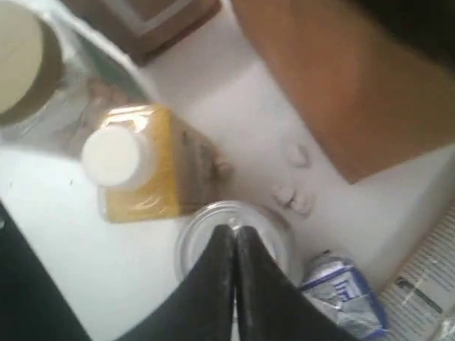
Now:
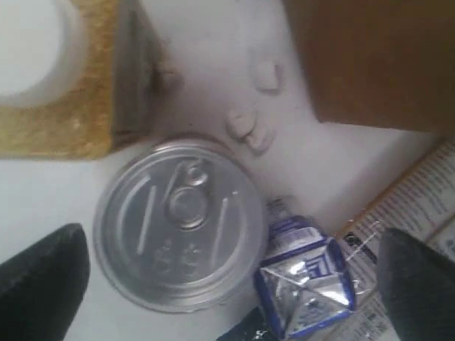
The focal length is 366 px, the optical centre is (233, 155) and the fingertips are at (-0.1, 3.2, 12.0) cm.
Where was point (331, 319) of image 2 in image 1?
[369, 337]
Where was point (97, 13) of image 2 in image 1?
[159, 137]
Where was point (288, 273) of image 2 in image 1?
[322, 297]
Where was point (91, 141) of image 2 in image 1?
[166, 206]
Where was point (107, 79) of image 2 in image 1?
[171, 171]
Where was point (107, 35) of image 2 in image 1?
[165, 148]
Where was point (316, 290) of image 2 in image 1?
[350, 311]
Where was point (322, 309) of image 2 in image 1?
[358, 328]
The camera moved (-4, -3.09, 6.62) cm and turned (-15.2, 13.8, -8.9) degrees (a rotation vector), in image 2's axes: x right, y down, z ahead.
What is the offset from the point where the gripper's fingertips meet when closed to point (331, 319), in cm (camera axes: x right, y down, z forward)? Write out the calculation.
Match in image 1: (369, 337)
Lens distortion: small
Without the rotation = (369, 337) rotated by (15.2, -13.8, 8.9) degrees = (249, 232)
Parallax in y = 232 - 319 = -87 px
Pixels from centre = 232 - 155 = 77 px
Depth = (focal length * move down - pixels from centre * move ahead) / parallax = (366 * (-3.09) - 77 * 6.62) / (-87) = (-1130.94 - 509.74) / (-87) = -1640.68 / (-87) = 18.9 cm
Right of the camera = (x - centre x) * depth / focal length = (331 - 233) * 18.9 / 366 = 5.1 cm
Down from the camera = (y - centre y) * depth / focal length = (319 - 155) * 18.9 / 366 = 8.5 cm
Offset = (right, down, depth) - fingertips = (5.1, 8.5, 18.9) - (-0.1, 3.2, 12.0) = (5.2, 5.3, 6.9) cm
Would the fingertips close on that exact spot? no
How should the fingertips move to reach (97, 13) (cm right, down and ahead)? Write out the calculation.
Match in image 1: (159, 137)
Lens distortion: small, but the point shifts too little to triangulate reliably
Depth by eye ≈ 13.5 cm
Right of the camera = (x - centre x) * depth / focal length = (97 - 233) * 13.5 / 366 = -5.0 cm
Down from the camera = (y - centre y) * depth / focal length = (13 - 155) * 13.5 / 366 = -5.2 cm
Offset = (right, down, depth) - fingertips = (-5.0, -5.2, 13.5) - (-0.1, 3.2, 12.0) = (-4.9, -8.4, 1.5) cm
Would the fingertips close on that exact spot? no
